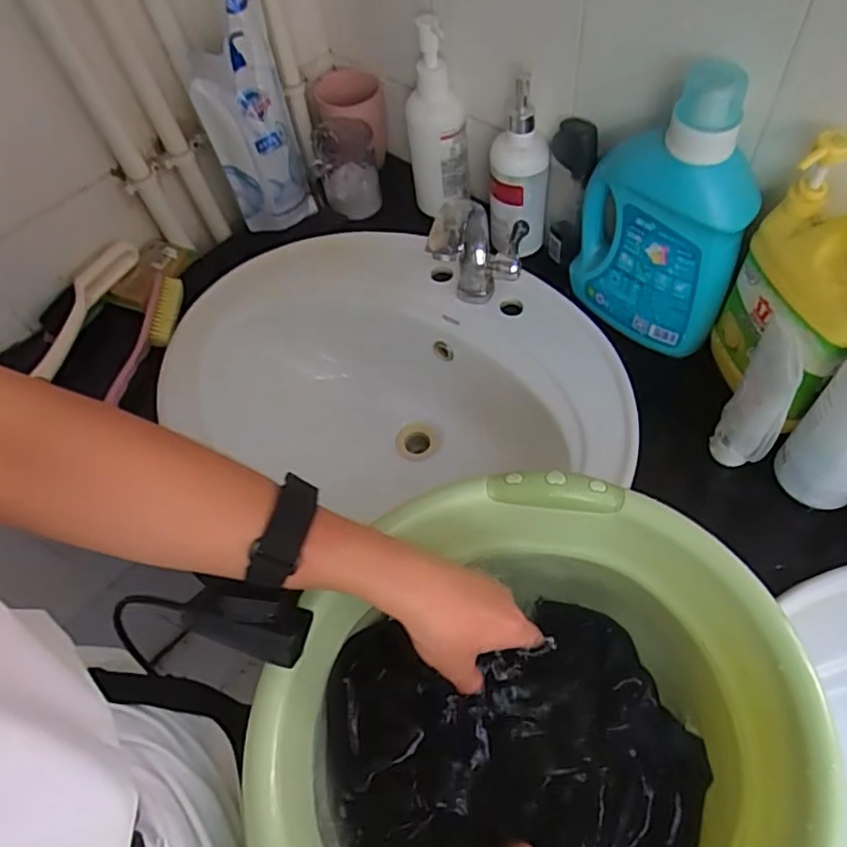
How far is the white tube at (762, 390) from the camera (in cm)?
57.7
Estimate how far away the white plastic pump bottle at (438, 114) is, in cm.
74.8
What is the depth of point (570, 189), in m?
0.686
